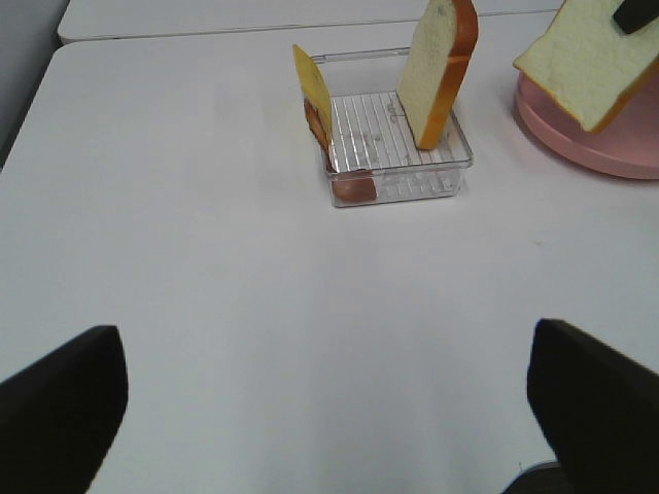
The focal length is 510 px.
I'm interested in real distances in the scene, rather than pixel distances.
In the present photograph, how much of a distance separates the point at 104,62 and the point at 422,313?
50.7cm

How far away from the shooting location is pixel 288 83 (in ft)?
2.008

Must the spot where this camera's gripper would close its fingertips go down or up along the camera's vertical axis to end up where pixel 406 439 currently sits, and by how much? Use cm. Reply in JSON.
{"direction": "down", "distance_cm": 11.3}

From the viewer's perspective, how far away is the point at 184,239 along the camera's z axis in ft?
1.503

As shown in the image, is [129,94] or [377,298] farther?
[129,94]

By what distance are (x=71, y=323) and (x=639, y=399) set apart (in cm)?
41.0

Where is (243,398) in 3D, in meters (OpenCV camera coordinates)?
(-0.060, 0.124, 0.363)

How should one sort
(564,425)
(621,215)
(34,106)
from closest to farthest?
1. (564,425)
2. (621,215)
3. (34,106)

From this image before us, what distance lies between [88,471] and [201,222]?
1.238 ft

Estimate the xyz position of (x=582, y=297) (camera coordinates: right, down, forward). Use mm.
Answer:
(206, 60, 415)

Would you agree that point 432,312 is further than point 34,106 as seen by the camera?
No

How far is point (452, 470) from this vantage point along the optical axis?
1.086ft

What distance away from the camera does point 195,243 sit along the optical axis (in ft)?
1.491

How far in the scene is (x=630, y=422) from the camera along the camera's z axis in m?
0.086

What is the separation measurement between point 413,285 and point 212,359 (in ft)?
0.560

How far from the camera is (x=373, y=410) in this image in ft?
1.169

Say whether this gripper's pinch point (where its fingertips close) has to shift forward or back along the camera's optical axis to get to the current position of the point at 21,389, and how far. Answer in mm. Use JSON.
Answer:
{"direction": "back", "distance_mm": 33}

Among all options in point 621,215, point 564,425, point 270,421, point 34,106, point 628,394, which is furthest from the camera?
point 34,106

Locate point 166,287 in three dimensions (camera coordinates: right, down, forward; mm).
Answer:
(-134, 53, 425)

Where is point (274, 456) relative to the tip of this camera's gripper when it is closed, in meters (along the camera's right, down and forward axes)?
(-0.035, 0.121, 0.216)

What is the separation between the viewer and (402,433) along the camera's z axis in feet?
1.135

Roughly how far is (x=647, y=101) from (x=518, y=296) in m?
0.307

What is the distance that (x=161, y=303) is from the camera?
1.360 ft

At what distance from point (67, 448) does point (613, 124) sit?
0.591 m

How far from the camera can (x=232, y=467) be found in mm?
333

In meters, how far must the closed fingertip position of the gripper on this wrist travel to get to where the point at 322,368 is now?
0.267
